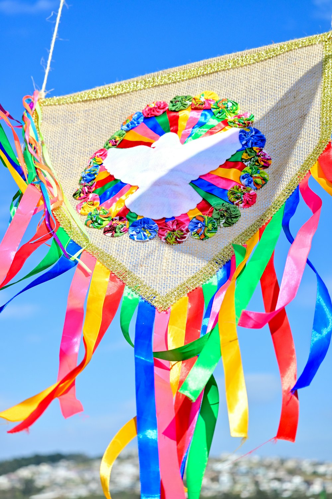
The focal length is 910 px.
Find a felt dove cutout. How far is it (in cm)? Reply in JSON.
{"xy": [169, 171], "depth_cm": 145.4}
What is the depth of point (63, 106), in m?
1.57
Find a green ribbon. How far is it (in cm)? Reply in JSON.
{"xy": [240, 305], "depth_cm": 121.0}
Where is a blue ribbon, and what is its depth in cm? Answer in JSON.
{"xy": [220, 283], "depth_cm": 132.0}
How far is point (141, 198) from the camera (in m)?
1.45
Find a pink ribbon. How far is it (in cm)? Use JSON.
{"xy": [73, 333], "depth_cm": 129.1}
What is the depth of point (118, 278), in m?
1.36
